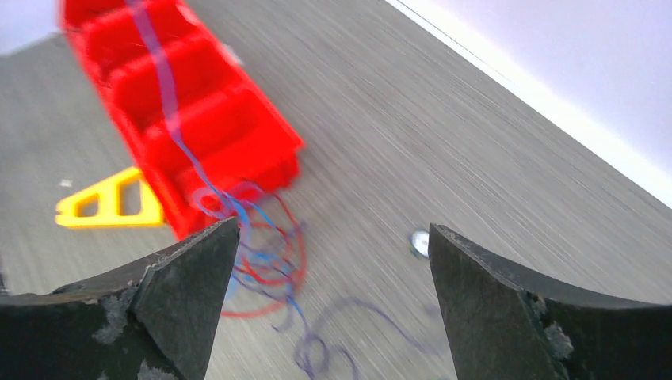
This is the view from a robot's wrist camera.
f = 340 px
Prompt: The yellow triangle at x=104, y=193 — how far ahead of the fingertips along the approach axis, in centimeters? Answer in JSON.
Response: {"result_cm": 19.4}

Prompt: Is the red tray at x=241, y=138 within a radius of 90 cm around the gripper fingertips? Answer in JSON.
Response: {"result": true}

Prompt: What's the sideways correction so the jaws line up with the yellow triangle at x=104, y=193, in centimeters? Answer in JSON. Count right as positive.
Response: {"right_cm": -30.1}

